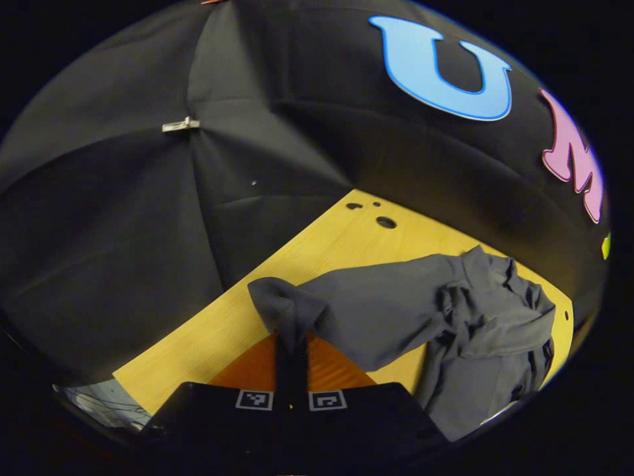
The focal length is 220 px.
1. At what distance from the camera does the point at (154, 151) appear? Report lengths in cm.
36.3 cm
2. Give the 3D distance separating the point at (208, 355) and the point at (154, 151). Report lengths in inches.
20.3 in
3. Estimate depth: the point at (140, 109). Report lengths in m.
0.266 m
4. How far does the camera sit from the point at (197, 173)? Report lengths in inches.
19.4 in
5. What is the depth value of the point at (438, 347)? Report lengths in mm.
228 mm
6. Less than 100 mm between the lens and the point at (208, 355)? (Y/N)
N
